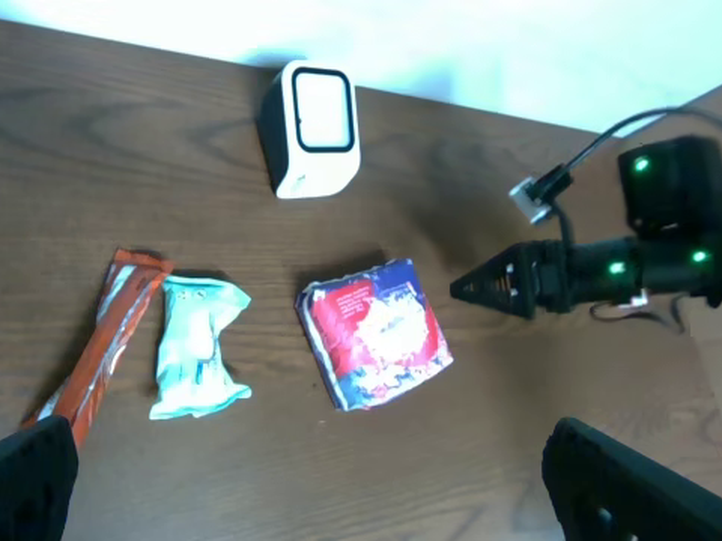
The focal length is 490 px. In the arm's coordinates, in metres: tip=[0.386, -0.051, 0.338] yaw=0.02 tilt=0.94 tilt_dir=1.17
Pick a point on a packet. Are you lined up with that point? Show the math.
Packet: pixel (206, 301)
Where the gripper would land, going straight down: (91, 456)
Gap right in the image ≈ 0.070 m
Gap up in the image ≈ 0.126 m
Image right, in the arm's axes = (cos(yaw), sin(yaw)) = (cos(0.02), sin(0.02)) = (1.000, 0.020)
Image up, in the arm's axes = (-sin(yaw), cos(yaw)) = (-0.020, 1.000)
Move = gap right * image right + gap up * image up = 0.070 * (1.000, 0.020) + 0.126 * (-0.020, 1.000) = (0.067, 0.127) m
Target = tip + move = (0.386, -0.051) + (0.067, 0.127) = (0.453, 0.076) m
Distance to move = sqrt(0.067^2 + 0.127^2) = 0.144 m
Lined up (within 0.02 m)? 0.144 >= 0.02, so no
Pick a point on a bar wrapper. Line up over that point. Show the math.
Bar wrapper: pixel (381, 350)
Where the gripper would land, going straight down: (91, 456)
Gap right in the image ≈ 0.235 m
Gap up in the image ≈ 0.096 m
Image right, in the arm's axes = (cos(yaw), sin(yaw)) = (cos(0.02), sin(0.02)) = (1.000, 0.020)
Image up, in the arm's axes = (-sin(yaw), cos(yaw)) = (-0.020, 1.000)
Move = gap right * image right + gap up * image up = 0.235 * (1.000, 0.020) + 0.096 * (-0.020, 1.000) = (0.233, 0.101) m
Target = tip + move = (0.386, -0.051) + (0.233, 0.101) = (0.619, 0.050) m
Distance to move = sqrt(0.233^2 + 0.101^2) = 0.254 m
Lined up before the move (within 0.02 m)? 0.254 >= 0.02, so no
